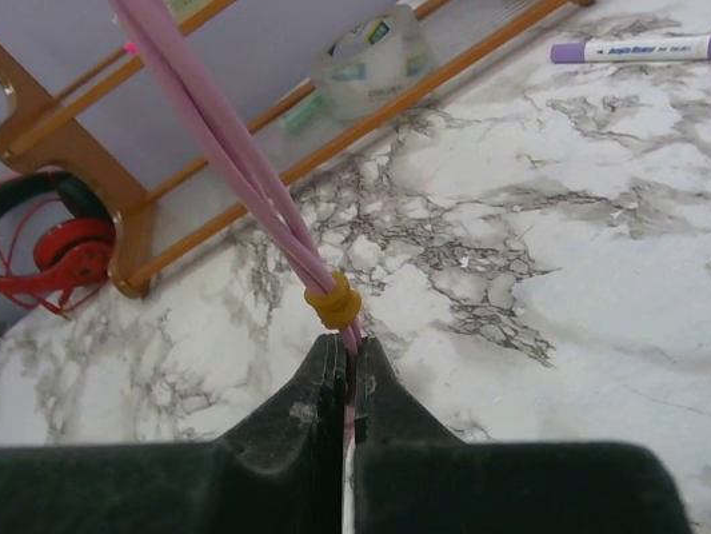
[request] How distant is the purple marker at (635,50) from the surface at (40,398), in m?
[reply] About 0.562 m
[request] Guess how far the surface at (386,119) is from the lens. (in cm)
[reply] About 45.2 cm
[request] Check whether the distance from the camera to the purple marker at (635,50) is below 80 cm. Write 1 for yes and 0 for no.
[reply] 1
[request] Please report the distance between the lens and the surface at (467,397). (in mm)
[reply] About 247 mm
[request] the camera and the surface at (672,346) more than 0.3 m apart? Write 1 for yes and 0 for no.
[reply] 0
